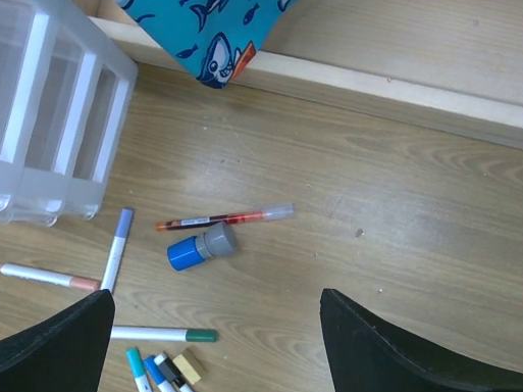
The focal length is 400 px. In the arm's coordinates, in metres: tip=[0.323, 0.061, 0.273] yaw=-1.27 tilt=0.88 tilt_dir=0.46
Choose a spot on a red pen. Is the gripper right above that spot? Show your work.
Red pen: pixel (223, 217)
Where the gripper would land: (274, 264)
Offset right in the image ≈ -0.050 m
Offset up in the image ≈ 0.048 m
Image right, in the arm's axes = (cos(yaw), sin(yaw)) = (cos(-1.27), sin(-1.27)) = (0.296, -0.955)
Image up, in the arm's axes = (-sin(yaw), cos(yaw)) = (0.955, 0.296)
Move = offset right · image right + offset up · image up = -0.050 · (0.296, -0.955) + 0.048 · (0.955, 0.296) = (0.031, 0.062) m
Goal = tip + move = (0.323, 0.061) + (0.031, 0.062) = (0.354, 0.123) m
Length of the move = √(0.031² + 0.062²) = 0.069 m
Lined up (within 0.02 m)? 0.069 ≥ 0.02, so no
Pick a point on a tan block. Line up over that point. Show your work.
Tan block: pixel (187, 368)
Where the gripper would land: (274, 264)
Offset right in the image ≈ -0.087 m
Offset up in the image ≈ -0.103 m
Image right, in the arm's axes = (cos(yaw), sin(yaw)) = (cos(-1.27), sin(-1.27)) = (0.296, -0.955)
Image up, in the arm's axes = (-sin(yaw), cos(yaw)) = (0.955, 0.296)
Move = offset right · image right + offset up · image up = -0.087 · (0.296, -0.955) + (-0.103) · (0.955, 0.296) = (-0.124, 0.053) m
Goal = tip + move = (0.323, 0.061) + (-0.124, 0.053) = (0.199, 0.114) m
Length of the move = √((-0.124)² + 0.053²) = 0.135 m
Already lined up (within 0.02 m)? 0.135 ≥ 0.02, so no
